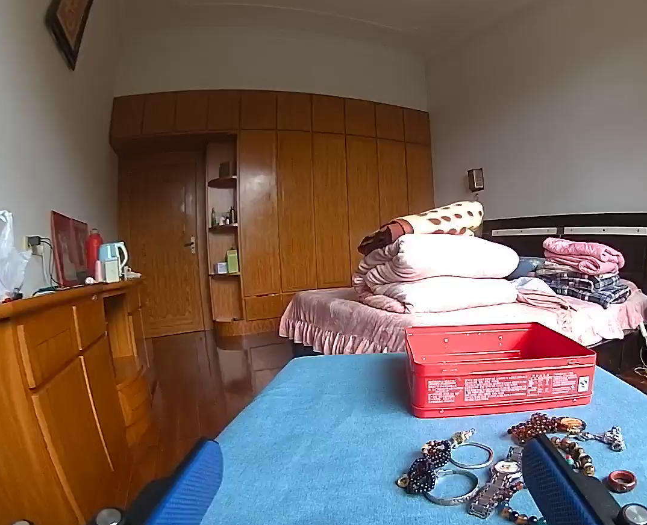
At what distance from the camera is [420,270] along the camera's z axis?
141.4 cm

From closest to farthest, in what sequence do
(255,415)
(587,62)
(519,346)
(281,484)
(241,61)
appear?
(281,484) < (255,415) < (519,346) < (587,62) < (241,61)

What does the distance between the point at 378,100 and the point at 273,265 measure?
2310mm

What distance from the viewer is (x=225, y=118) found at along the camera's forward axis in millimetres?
3548

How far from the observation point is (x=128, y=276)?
225.3cm

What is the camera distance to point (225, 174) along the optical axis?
3736mm

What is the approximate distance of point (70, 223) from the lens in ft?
6.827

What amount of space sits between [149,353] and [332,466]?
7.992 ft

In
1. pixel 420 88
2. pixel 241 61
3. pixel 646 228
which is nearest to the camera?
pixel 646 228

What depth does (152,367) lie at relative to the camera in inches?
94.80

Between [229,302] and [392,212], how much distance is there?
2051 mm

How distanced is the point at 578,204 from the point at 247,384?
2.872m

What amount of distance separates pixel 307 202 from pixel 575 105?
2.761 m

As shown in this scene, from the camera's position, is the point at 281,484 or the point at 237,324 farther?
the point at 237,324

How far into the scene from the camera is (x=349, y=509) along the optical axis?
245mm

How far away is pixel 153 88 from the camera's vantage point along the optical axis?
10.820ft

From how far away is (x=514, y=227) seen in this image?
10.371 ft

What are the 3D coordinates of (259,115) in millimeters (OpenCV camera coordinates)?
(-694, -1560, 3666)

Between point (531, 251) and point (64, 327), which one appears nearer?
point (64, 327)

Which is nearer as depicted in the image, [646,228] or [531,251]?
[646,228]

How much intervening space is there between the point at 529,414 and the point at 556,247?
73.47 inches

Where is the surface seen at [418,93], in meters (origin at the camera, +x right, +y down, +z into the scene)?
(1.117, -2.211, 4.295)

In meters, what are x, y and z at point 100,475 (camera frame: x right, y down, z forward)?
(-0.699, 0.582, 0.824)
